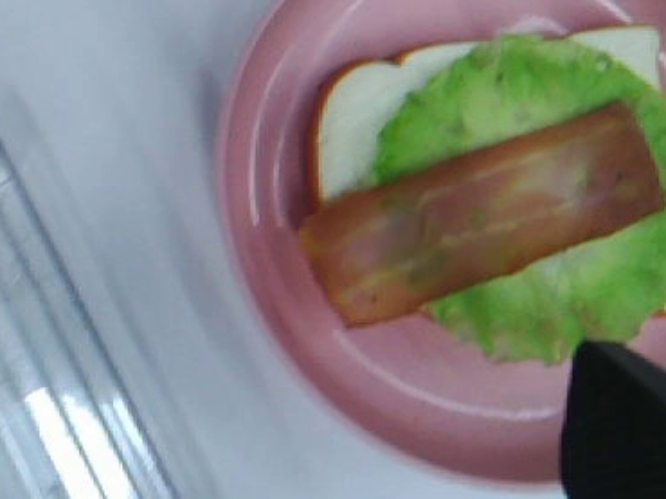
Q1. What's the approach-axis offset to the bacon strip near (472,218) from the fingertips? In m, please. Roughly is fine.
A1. 0.17 m or so.

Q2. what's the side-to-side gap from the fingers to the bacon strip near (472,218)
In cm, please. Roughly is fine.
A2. I'd say 7 cm right.

